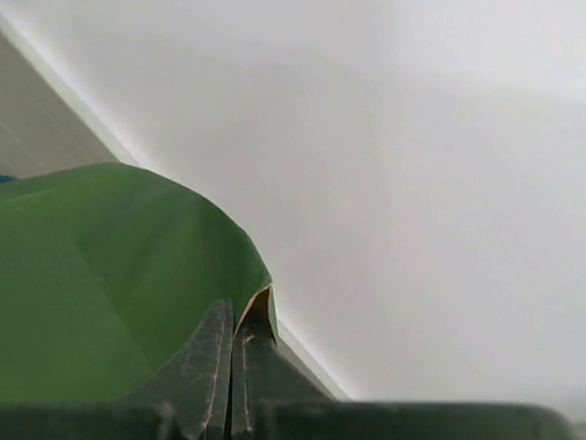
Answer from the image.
Operator: Give the depth of the point at (188, 348) relative to the camera.
Robot: 4.0 in
Operator: Is the point at (547, 64) nearer to the point the photo was taken from than the point at (249, 404)? Write 1 for yes and 0 for no.
Robot: 0
Operator: Determine whether the point at (448, 146) is positioned farther from the camera than the point at (351, 381). Write 1 for yes and 0 for no.
Robot: 0
Operator: What distance is the point at (384, 76) from the camera at?
Robot: 24.6 in
Operator: Along the viewing direction, how far away is the point at (521, 232)?
Robot: 26.0 in
